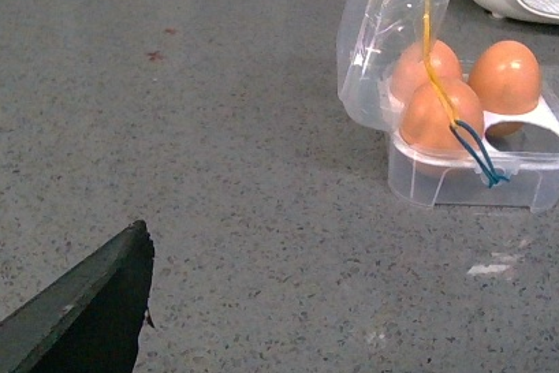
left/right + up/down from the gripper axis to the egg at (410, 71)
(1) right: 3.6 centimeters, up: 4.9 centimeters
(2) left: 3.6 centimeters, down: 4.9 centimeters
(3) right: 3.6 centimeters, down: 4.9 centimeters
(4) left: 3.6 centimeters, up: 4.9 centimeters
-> 3
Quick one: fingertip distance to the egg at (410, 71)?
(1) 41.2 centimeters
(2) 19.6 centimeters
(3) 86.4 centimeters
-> 2
